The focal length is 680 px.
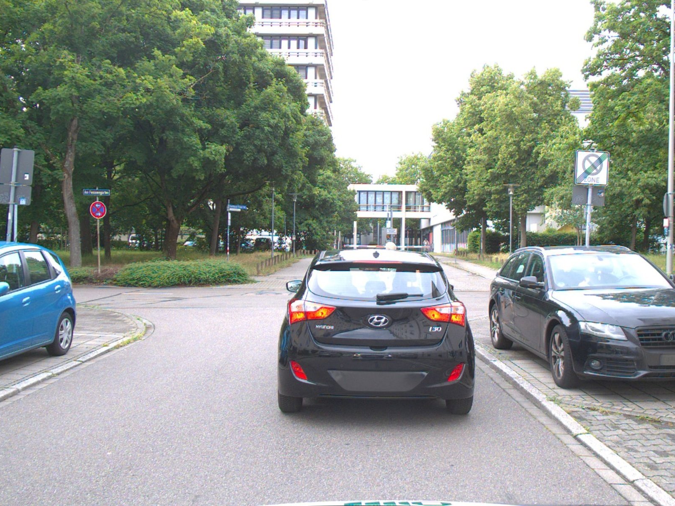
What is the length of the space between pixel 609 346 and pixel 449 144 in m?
44.8

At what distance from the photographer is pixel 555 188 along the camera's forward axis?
34.3m

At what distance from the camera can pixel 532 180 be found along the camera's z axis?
4259 centimetres

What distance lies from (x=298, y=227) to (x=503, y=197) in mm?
19842

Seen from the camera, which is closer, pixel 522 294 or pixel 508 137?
pixel 522 294

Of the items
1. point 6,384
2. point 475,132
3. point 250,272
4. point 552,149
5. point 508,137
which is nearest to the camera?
point 6,384

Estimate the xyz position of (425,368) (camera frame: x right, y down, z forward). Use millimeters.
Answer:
(721, 910, 5597)

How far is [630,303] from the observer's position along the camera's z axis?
682 cm

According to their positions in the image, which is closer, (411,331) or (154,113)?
(411,331)

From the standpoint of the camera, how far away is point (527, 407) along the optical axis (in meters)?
6.61

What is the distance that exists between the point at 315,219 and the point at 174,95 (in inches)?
1288

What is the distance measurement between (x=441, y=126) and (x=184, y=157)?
2595 centimetres

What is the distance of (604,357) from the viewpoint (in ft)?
21.3

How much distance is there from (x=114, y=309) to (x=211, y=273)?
911 cm

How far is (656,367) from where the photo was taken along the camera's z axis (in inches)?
253

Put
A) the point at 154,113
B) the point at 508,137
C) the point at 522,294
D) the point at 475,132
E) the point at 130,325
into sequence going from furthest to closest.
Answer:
the point at 475,132, the point at 508,137, the point at 154,113, the point at 130,325, the point at 522,294

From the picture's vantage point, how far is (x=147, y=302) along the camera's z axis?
1854 cm

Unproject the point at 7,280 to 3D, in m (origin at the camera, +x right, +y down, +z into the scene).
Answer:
(-4.56, 0.36, 9.60)

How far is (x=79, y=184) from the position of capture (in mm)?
30431

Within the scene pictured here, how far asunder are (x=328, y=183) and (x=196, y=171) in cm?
3170

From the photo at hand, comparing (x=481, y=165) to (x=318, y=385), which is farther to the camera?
(x=481, y=165)

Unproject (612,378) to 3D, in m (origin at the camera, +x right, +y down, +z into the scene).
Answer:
(2.71, 1.18, 6.62)

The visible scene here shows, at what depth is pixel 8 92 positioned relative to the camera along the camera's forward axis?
2441 cm
